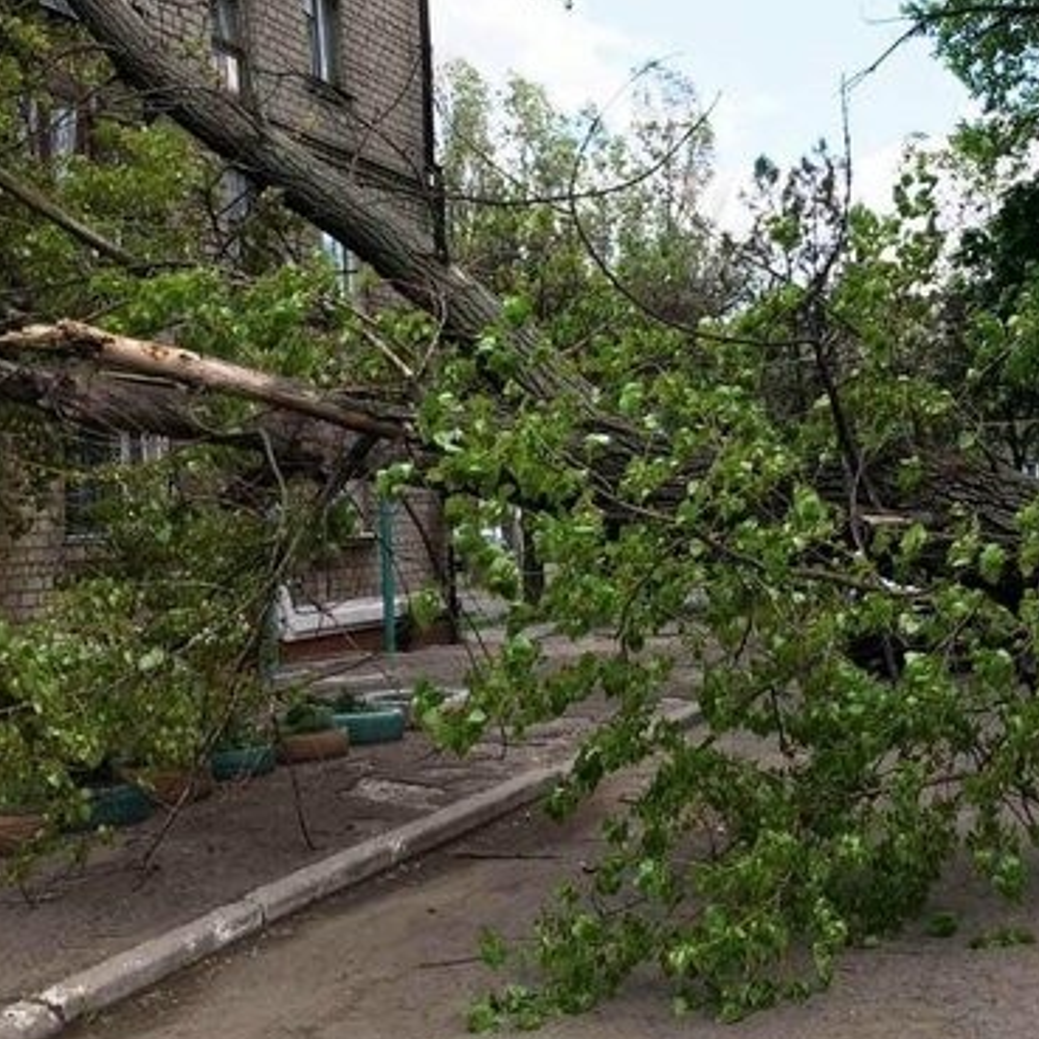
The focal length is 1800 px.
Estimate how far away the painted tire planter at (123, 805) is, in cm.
955.5
